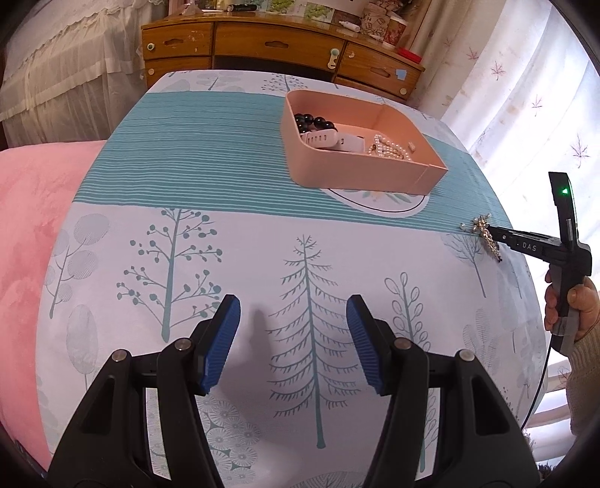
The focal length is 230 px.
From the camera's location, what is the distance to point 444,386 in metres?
0.059

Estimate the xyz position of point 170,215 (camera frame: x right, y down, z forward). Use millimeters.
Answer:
(-101, -17, 170)

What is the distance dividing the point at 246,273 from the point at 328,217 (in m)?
0.086

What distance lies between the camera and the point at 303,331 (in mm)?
147

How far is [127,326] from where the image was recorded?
0.119m

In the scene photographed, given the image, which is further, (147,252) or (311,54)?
(311,54)

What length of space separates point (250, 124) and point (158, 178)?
12.9 cm

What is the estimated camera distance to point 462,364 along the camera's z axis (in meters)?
0.055

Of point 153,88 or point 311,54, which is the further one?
point 311,54

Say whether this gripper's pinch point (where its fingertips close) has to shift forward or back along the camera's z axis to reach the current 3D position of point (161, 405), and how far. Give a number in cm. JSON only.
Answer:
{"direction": "back", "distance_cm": 8.7}

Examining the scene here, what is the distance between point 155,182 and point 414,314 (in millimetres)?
259

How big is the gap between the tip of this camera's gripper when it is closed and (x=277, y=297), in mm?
29

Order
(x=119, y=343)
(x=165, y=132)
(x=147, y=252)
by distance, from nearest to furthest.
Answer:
(x=119, y=343), (x=147, y=252), (x=165, y=132)

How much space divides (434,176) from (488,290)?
15.5 cm

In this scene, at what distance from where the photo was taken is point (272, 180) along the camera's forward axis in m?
0.211

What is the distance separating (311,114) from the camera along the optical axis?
0.889 ft

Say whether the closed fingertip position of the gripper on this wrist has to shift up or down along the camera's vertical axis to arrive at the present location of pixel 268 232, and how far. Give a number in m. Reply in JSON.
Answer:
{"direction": "up", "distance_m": 0.038}

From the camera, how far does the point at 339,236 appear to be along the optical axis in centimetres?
19.3

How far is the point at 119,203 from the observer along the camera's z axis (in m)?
0.164

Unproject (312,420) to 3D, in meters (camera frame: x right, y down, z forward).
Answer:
(0.012, 0.120, 0.115)

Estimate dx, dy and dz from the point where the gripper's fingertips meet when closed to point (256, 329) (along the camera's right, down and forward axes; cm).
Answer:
(-2.5, 2.6, 1.1)

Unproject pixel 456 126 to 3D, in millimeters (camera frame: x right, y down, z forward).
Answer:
(531, -359, 554)

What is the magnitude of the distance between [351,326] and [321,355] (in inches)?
1.94

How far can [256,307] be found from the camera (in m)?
0.149

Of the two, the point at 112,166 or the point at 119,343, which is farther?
the point at 112,166

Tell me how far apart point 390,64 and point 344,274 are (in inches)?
36.35

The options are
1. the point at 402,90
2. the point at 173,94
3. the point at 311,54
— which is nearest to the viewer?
the point at 173,94
